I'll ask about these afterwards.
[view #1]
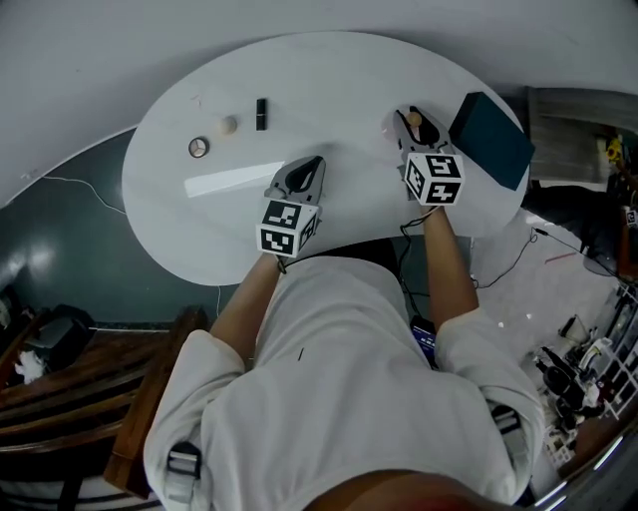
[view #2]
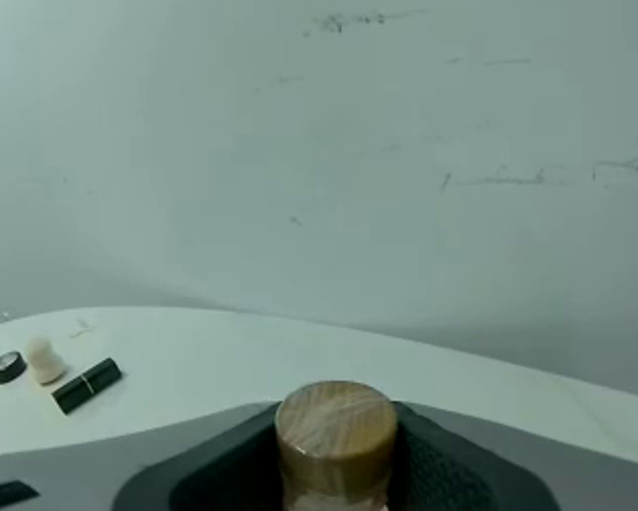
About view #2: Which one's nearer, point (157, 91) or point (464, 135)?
Point (464, 135)
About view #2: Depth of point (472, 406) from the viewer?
Approximately 8.7in
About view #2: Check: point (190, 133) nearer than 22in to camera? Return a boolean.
True
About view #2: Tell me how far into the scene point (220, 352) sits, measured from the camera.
Approximately 13.1in
